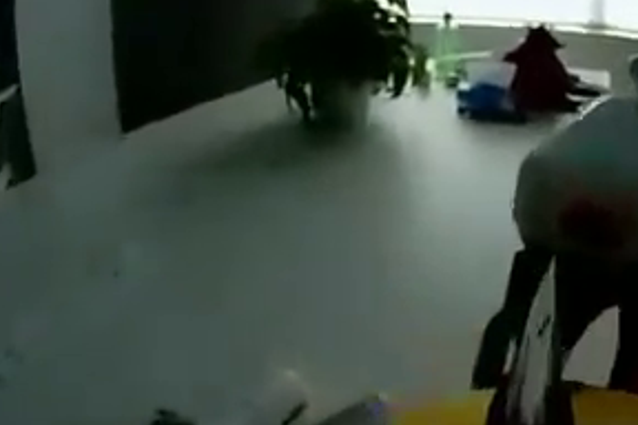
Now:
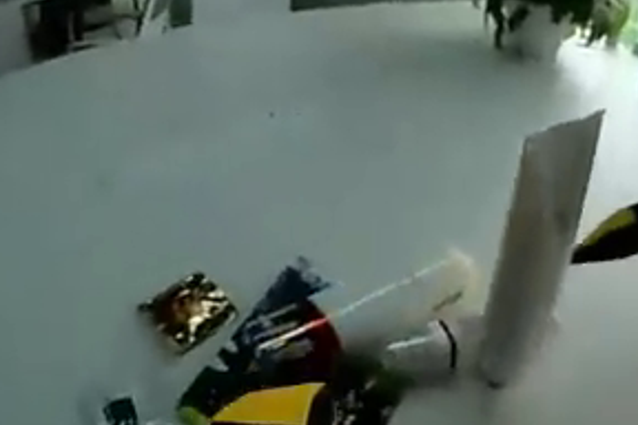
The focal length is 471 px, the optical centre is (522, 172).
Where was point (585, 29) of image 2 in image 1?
[389, 83]
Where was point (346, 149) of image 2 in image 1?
[180, 283]
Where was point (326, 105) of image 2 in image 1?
[156, 239]
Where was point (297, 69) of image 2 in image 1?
[126, 206]
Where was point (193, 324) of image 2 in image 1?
out of view
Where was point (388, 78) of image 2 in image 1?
[209, 192]
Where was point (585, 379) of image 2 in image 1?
out of view
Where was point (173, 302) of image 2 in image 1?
out of view
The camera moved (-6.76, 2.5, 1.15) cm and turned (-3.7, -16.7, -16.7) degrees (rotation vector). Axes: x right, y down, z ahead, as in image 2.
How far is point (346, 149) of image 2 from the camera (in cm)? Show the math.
Match in image 1: (180, 283)
Lens distortion: too large to triangulate
Estimated depth ~ 51.5 cm
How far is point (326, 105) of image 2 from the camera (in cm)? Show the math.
Match in image 1: (156, 239)
Lens distortion: too large to triangulate
Estimated depth ~ 61.1 cm
